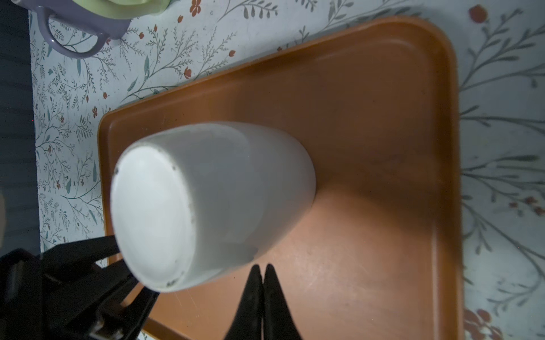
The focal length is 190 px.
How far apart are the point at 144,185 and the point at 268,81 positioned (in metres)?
0.12

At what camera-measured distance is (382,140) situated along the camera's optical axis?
121mm

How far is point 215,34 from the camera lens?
0.18 meters

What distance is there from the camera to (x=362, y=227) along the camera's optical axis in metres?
0.13

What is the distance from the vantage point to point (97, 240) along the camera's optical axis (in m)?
0.13

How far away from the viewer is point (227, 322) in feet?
0.62

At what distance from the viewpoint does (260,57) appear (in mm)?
163

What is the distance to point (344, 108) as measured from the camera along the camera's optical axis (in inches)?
5.16

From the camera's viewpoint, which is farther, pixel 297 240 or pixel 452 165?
pixel 297 240

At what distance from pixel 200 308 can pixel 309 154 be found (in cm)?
19.5

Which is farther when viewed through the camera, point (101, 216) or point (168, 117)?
point (101, 216)

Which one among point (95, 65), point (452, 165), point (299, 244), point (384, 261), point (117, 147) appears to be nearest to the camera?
point (452, 165)

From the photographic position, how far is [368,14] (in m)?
0.12

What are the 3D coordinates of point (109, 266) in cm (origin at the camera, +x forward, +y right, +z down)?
(12.2, -9.8, 6.1)

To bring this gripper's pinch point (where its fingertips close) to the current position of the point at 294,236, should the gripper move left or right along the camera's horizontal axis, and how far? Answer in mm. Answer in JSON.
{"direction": "right", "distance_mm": 27}

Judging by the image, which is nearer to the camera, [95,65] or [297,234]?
[297,234]

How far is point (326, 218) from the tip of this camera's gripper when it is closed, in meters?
0.07

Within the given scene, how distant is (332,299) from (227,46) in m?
0.22

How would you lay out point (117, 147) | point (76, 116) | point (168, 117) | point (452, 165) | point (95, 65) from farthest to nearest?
1. point (76, 116)
2. point (95, 65)
3. point (117, 147)
4. point (168, 117)
5. point (452, 165)

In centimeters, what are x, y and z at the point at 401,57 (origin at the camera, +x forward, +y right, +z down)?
(11.5, 8.4, -6.1)

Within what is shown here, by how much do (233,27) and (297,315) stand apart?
0.785 ft

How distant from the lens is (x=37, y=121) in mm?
423

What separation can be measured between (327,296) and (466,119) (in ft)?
0.45

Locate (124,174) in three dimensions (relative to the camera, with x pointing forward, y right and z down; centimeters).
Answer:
(7.8, -5.7, 0.3)

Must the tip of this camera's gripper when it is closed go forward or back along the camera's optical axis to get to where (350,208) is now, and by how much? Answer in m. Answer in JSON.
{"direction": "forward", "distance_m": 0.038}

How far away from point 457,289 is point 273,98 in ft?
0.51

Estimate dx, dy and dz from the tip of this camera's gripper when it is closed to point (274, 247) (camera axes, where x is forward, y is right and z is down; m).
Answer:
(0.067, 0.011, 0.014)
